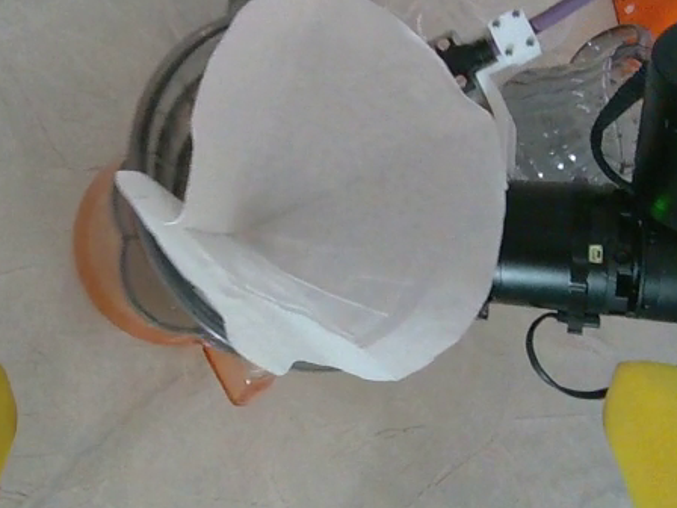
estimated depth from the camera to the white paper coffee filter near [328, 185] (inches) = 6.3
